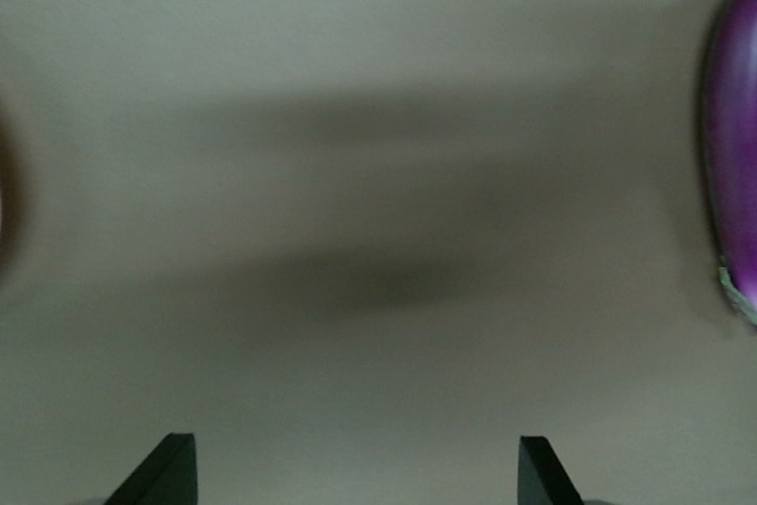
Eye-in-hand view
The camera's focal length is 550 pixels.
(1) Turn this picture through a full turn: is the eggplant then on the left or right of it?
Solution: Right.
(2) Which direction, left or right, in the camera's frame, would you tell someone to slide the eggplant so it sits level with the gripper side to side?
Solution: Left.
